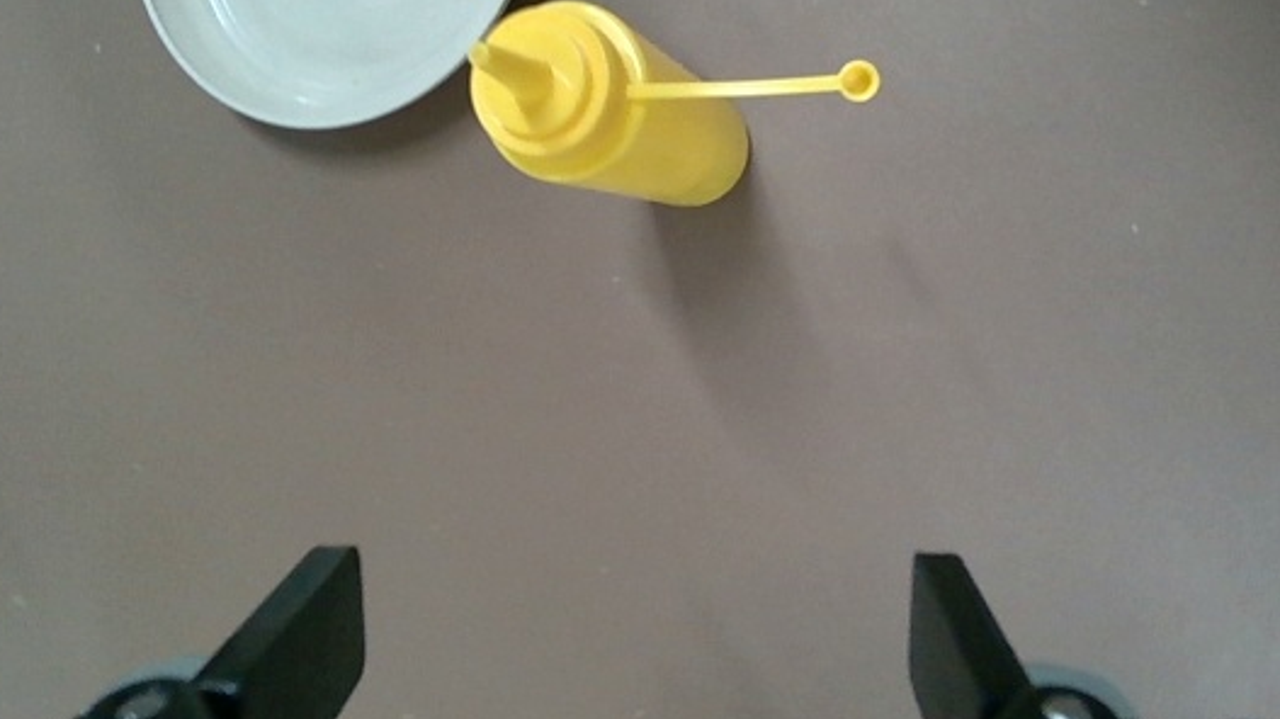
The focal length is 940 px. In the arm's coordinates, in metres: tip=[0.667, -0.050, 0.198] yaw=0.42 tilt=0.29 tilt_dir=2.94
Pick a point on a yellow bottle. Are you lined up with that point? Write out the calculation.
Yellow bottle: pixel (559, 64)
Going straight down, the gripper lands at: (802, 412)
Offset right in the image ≈ -0.038 m
Offset up in the image ≈ 0.104 m
Image right, in the arm's axes = (cos(yaw), sin(yaw)) = (cos(0.42), sin(0.42)) = (0.913, 0.408)
Image up, in the arm's axes = (-sin(yaw), cos(yaw)) = (-0.408, 0.913)
Move = offset right × image right + offset up × image up = -0.038 × (0.913, 0.408) + 0.104 × (-0.408, 0.913) = (-0.077, 0.079) m
Target = tip + move = (0.667, -0.050) + (-0.077, 0.079) = (0.590, 0.029) m
Length of the move = √((-0.077)² + 0.079²) = 0.110 m
Lined up (within 0.02 m)? 0.110 ≥ 0.02, so no
